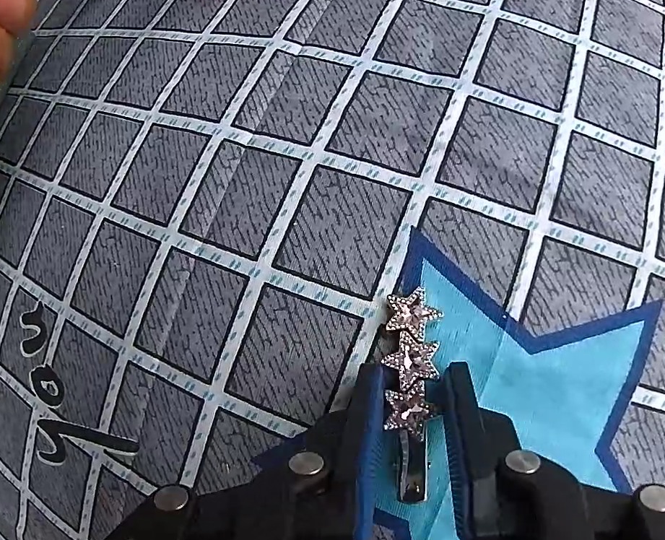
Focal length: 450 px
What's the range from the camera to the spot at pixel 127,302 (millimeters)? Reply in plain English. The camera is separated from the spot at pixel 127,302 by 169 mm.
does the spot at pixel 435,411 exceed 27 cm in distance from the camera No
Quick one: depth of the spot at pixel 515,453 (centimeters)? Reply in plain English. The spot at pixel 515,453 lies at roughly 7.6 cm from the camera.
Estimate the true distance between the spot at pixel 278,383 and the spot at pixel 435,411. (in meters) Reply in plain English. distance from the spot at pixel 278,383 to the spot at pixel 435,411 is roughly 0.054 m
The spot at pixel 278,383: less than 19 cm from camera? Yes
